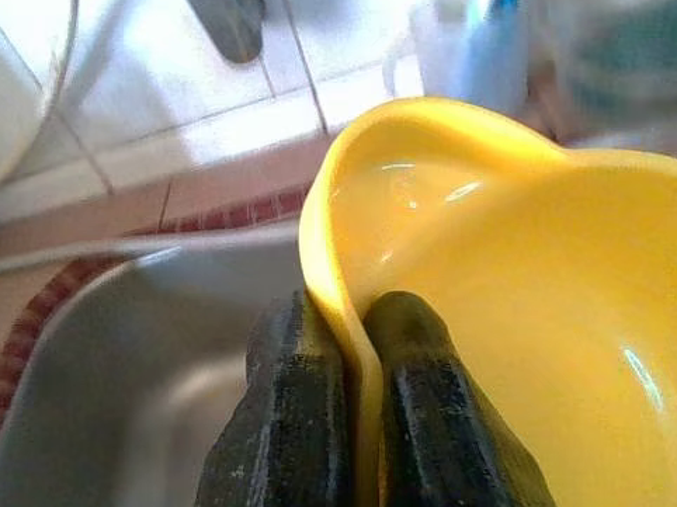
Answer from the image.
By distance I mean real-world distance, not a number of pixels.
Operator: I want to know how far point (38, 415) is from point (592, 299).
Robot: 0.353 m.
Operator: I want to know how far point (238, 253) is from point (72, 150).
Robot: 0.165 m.
Operator: I want to know how far point (666, 97) is from point (415, 360).
Robot: 0.301 m.
Operator: For this photo, is point (415, 360) or point (38, 415) closer to the camera?
Robot: Point (415, 360).
